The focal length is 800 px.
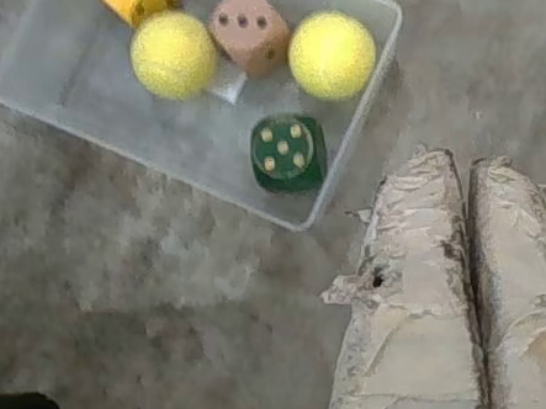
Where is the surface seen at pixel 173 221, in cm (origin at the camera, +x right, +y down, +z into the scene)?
(-7.8, 1.4, 66.1)

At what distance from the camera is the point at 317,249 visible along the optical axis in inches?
24.82

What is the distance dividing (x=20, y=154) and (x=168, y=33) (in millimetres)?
177

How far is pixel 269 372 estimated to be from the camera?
2.053 feet

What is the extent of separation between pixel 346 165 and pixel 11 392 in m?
0.33

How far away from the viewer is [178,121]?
2.198 feet

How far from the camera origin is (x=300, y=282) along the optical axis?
63.0 centimetres

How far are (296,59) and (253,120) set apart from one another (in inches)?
2.92

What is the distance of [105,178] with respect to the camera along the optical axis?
0.68 m

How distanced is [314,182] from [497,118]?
0.15 m

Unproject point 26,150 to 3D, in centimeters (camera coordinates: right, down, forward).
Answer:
(-20.0, -4.3, 69.8)

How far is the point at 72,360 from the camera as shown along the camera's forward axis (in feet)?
2.18

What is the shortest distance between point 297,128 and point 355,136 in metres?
0.05

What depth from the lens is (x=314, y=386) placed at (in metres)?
0.62

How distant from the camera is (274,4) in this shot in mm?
626

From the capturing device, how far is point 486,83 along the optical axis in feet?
2.02

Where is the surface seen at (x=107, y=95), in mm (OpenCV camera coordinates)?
(-133, -89, 687)
